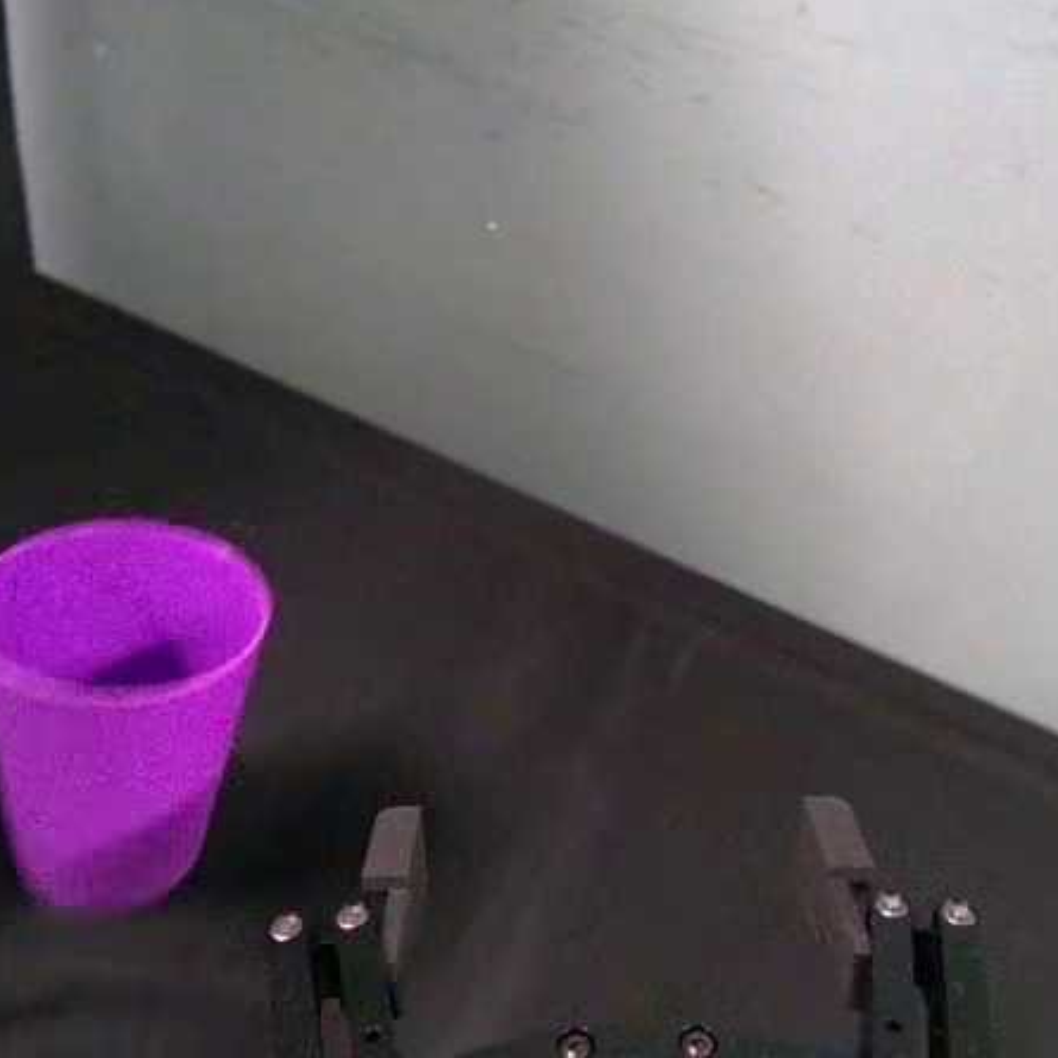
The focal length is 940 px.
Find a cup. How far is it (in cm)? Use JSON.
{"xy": [110, 704], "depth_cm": 18.4}
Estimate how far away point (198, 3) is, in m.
0.767
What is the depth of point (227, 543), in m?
0.376
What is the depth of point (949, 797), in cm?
35.6
